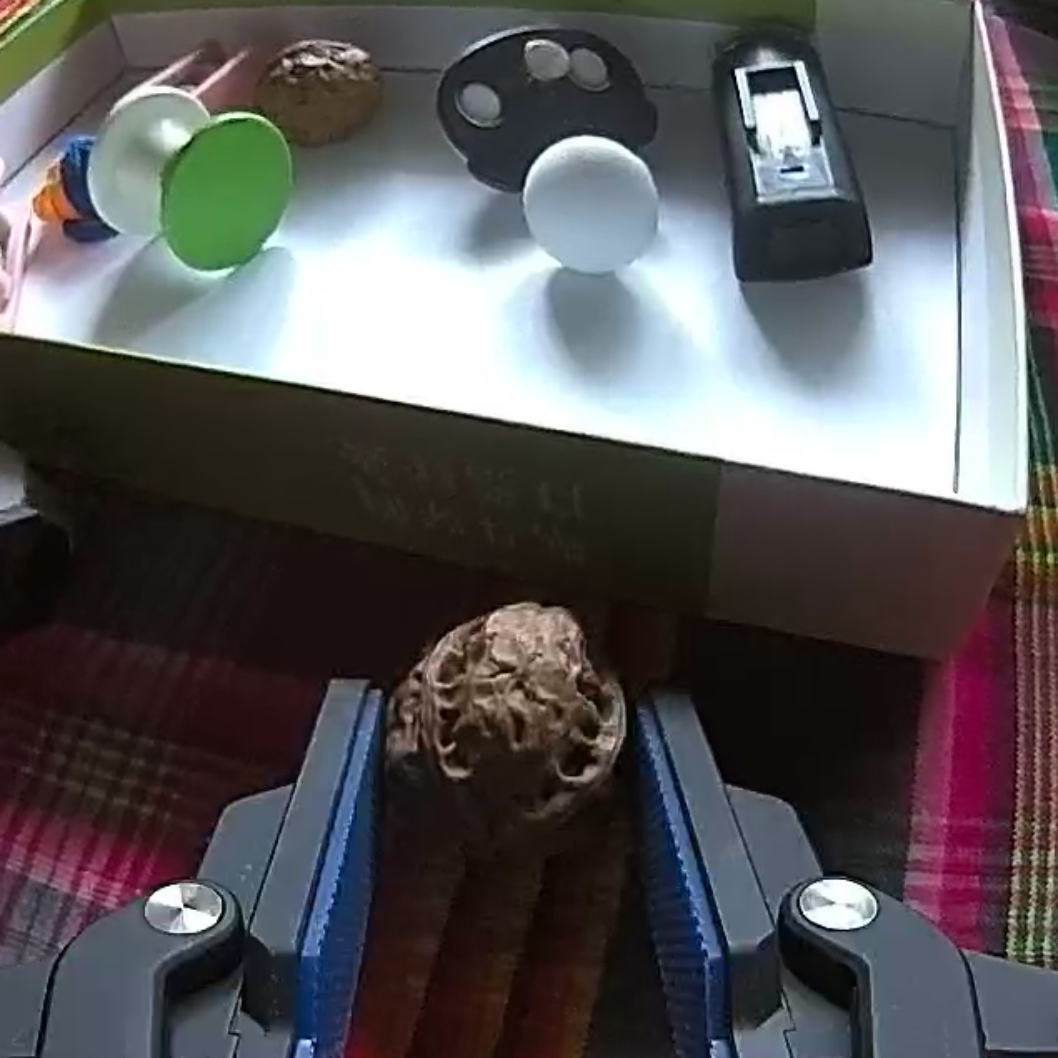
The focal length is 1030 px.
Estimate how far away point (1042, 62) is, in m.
0.240
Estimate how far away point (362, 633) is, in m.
0.150
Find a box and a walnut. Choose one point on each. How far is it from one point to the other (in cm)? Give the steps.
Box: at (590, 454), depth ~ 12.4 cm
Walnut: at (507, 717), depth ~ 10.4 cm
Difference in the image plane ~ 2.9 cm
Depth difference = 12.4 - 10.4 = 2.0 cm
Distance = sqrt(difference in the image plane**2 + depth difference**2) = sqrt(2.9**2 + 2.0**2) = 3.5 cm
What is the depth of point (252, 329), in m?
0.196
